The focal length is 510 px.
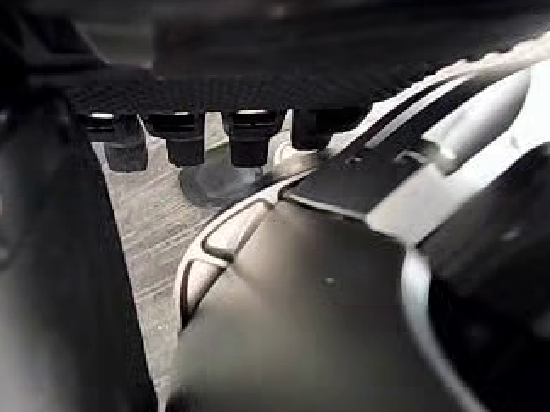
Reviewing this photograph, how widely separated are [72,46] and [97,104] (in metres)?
0.02

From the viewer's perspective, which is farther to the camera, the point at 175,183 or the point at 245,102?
the point at 175,183

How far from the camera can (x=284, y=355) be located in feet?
0.25

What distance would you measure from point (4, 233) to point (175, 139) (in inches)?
3.26

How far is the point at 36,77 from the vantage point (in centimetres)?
6.7

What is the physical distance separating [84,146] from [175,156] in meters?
0.07

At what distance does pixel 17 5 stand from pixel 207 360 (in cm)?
6.1

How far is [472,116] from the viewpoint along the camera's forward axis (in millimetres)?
135

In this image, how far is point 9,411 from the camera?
4.9 cm

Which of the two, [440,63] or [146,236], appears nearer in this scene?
[440,63]

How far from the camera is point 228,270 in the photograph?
0.13 metres

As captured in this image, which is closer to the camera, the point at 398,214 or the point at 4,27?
the point at 4,27

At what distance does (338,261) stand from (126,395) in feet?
0.15

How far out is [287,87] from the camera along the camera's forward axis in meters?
0.08

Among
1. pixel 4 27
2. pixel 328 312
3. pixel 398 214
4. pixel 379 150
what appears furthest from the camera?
pixel 379 150

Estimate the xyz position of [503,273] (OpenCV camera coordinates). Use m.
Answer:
(0.033, 0.010, 0.078)

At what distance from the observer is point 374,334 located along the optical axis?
73mm

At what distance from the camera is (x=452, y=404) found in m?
0.06

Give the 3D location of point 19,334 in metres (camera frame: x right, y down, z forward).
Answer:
(-0.026, 0.013, 0.048)

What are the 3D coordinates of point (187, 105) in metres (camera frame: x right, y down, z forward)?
(-0.015, -0.017, 0.091)

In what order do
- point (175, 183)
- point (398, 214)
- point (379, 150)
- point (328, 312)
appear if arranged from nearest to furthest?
point (328, 312), point (398, 214), point (379, 150), point (175, 183)

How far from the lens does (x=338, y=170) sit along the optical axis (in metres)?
0.14

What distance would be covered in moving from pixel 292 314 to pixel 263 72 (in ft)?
0.13
